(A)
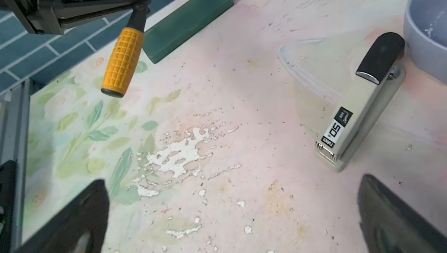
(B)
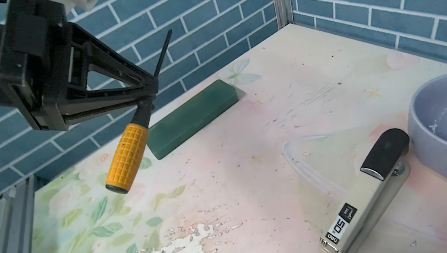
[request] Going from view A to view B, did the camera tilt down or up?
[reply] up
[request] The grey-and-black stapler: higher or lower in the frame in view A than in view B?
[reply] higher
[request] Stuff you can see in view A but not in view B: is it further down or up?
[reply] down
